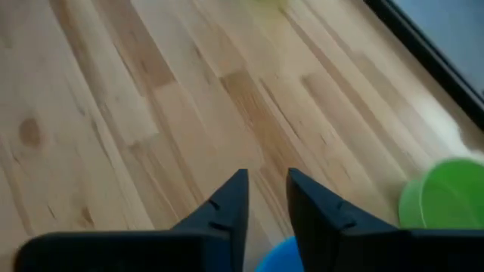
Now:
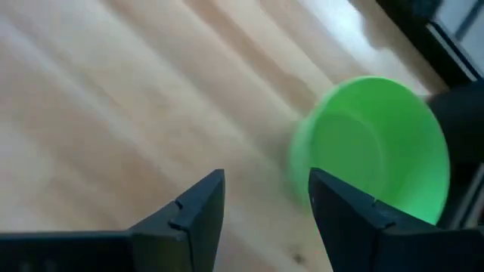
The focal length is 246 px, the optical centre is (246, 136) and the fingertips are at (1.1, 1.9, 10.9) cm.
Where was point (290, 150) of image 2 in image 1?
[400, 199]
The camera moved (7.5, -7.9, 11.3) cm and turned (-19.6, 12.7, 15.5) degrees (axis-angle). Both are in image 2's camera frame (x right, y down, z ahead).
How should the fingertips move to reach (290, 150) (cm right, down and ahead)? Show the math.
Same point in image 1: (400, 199)
Lens distortion: small
Corrected for the turn = (400, 199) rotated by (19.6, -12.7, -15.5) degrees = (331, 80)
Disparity in y = 80 - 150 = -70 px
Pixels from centre = 80 - 136 = -56 px
Depth = (focal length * move down - pixels from centre * move ahead) / disparity = (246 * (-7.9) - (-56) * 11.3) / (-70) = (-1943.4 - (-632.8)) / (-70) = -1310.6 / (-70) = 18.7 cm
Right of the camera = (x - centre x) * depth / focal length = (290 - 246) * 18.7 / 246 = 3.3 cm
Down from the camera = (y - centre y) * depth / focal length = (150 - 136) * 18.7 / 246 = 1.1 cm
Offset = (right, down, depth) - fingertips = (3.3, 1.1, 18.7) - (1.1, 1.9, 10.9) = (2.2, -0.8, 7.8) cm
Would the fingertips close on that exact spot? no
